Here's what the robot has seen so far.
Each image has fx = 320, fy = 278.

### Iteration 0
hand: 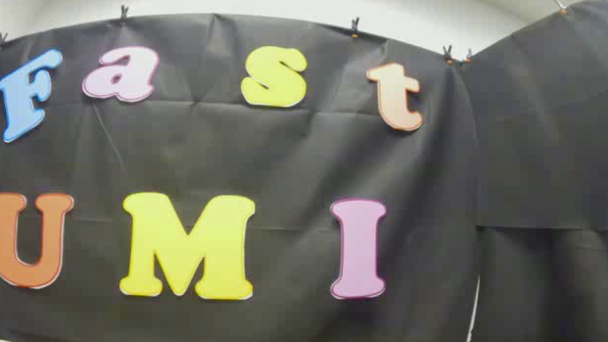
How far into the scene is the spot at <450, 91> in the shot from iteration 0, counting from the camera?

99 cm

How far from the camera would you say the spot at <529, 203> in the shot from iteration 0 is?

70 cm


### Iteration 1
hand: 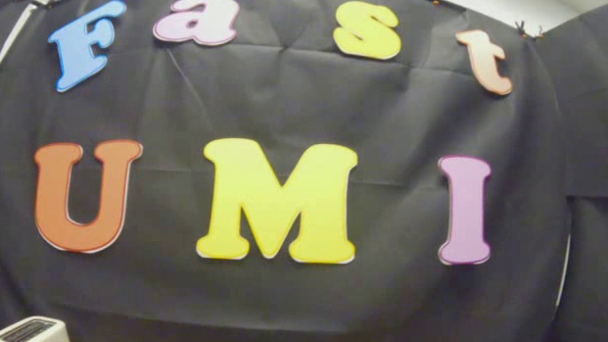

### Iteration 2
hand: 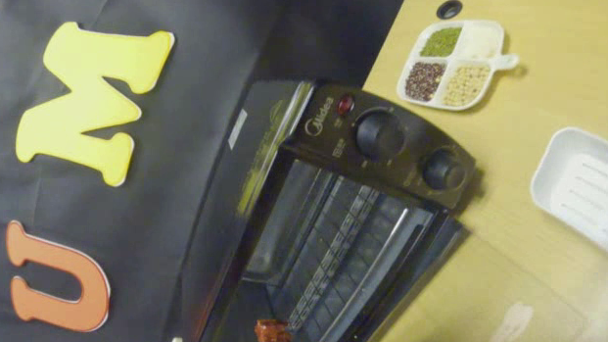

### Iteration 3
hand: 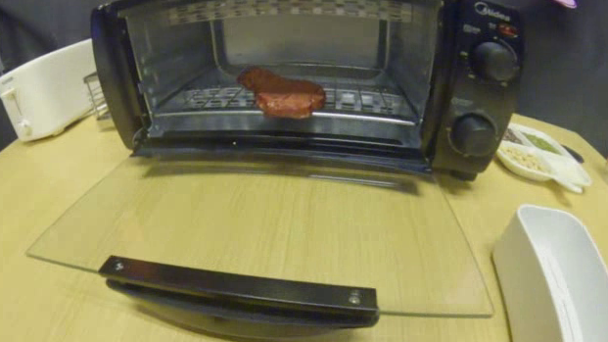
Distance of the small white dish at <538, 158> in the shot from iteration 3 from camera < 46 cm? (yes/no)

yes

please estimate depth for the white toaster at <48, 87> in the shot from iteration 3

37 cm


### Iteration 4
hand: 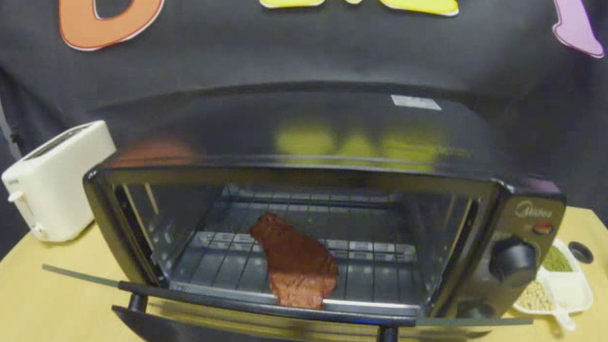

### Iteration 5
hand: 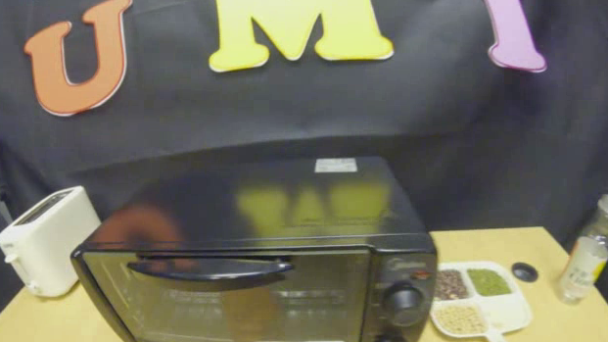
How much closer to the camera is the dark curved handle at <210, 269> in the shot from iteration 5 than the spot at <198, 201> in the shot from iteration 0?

57 cm

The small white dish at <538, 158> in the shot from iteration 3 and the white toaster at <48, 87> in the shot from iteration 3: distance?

71 cm

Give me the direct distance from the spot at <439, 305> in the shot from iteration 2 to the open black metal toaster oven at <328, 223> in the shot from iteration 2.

19 cm

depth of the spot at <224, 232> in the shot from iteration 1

67 cm

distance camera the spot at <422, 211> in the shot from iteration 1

71 cm

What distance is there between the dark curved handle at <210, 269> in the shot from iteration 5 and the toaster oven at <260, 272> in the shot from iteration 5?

4 cm

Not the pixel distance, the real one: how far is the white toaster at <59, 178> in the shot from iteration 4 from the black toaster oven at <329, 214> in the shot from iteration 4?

42 cm

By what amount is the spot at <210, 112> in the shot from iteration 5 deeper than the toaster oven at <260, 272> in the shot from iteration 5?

41 cm

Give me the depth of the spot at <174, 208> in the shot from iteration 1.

67 cm

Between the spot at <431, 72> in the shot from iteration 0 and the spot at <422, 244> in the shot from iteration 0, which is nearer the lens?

the spot at <422, 244> in the shot from iteration 0

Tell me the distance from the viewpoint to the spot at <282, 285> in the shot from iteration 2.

44 cm

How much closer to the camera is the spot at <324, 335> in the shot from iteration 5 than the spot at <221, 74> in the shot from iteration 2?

33 cm

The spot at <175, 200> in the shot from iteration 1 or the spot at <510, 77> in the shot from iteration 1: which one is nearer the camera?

the spot at <175, 200> in the shot from iteration 1

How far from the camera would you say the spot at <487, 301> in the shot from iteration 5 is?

35 cm

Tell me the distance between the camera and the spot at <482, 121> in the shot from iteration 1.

77 cm

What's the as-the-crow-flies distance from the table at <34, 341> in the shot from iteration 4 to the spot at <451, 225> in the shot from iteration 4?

48 cm

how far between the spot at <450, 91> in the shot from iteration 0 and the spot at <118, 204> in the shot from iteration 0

111 cm

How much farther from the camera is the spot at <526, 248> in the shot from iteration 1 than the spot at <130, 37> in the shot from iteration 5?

14 cm

